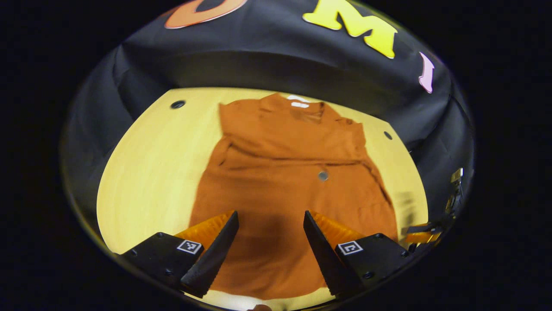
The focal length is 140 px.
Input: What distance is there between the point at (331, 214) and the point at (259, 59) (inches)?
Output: 18.1 inches.
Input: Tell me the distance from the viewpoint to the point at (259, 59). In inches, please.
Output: 11.3 inches.
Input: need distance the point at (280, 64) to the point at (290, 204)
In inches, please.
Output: 15.8 inches.
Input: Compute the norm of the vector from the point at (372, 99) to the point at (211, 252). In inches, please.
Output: 24.9 inches.
